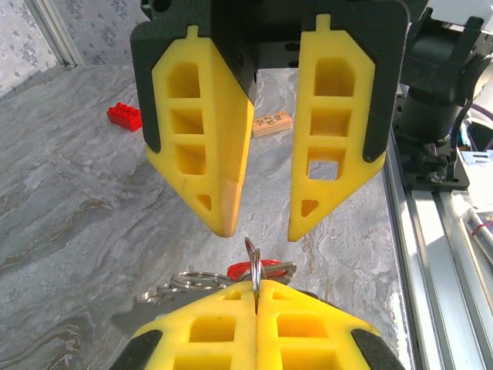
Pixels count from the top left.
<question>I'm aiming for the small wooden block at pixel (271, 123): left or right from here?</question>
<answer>right</answer>
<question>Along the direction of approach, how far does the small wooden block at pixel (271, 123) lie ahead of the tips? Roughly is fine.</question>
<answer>37 cm</answer>
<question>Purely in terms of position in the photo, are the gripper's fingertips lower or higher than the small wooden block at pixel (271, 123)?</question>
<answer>lower</answer>
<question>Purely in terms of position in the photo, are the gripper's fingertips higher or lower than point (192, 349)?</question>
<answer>higher</answer>
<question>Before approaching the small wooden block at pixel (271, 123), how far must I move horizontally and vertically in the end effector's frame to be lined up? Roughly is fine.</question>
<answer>3 cm to the right, 4 cm down</answer>
